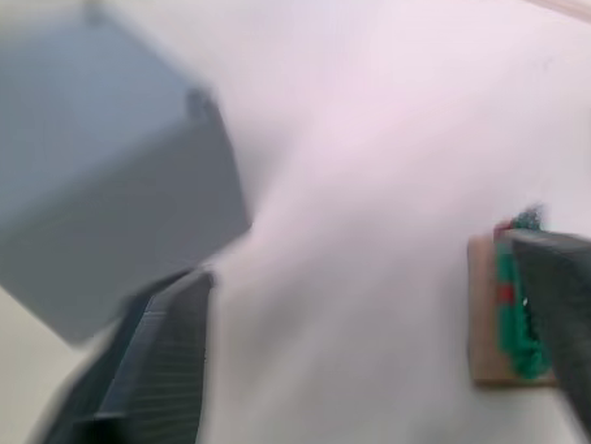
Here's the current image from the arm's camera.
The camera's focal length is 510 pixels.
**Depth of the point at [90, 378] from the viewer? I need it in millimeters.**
Roughly 70 mm.

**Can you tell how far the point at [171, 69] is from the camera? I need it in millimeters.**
Roughly 150 mm.

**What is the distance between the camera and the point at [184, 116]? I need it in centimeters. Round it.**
Roughly 14 cm.

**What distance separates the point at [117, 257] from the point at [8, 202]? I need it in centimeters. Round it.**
Roughly 3 cm.

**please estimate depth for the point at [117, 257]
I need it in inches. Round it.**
Roughly 6 in.

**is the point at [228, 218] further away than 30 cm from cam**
No.

